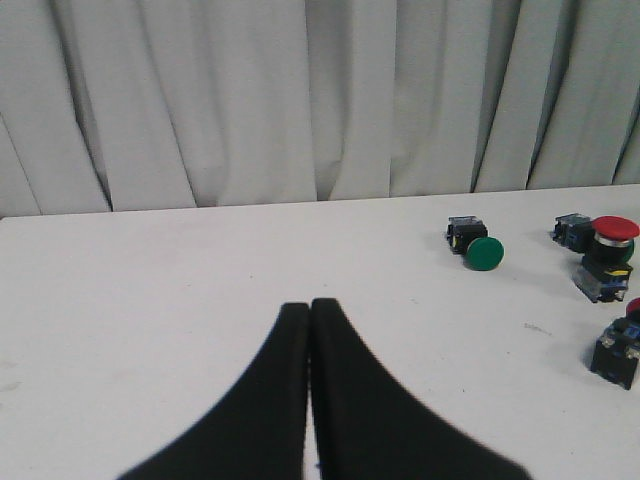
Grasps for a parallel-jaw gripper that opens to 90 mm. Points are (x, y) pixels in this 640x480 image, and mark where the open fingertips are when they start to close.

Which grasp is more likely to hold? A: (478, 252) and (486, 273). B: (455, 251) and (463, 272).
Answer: A

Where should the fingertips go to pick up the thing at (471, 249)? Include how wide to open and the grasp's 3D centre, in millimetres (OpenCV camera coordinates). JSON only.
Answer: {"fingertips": [[453, 259], [514, 266]], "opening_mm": 61, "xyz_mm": [173, 48, 522]}

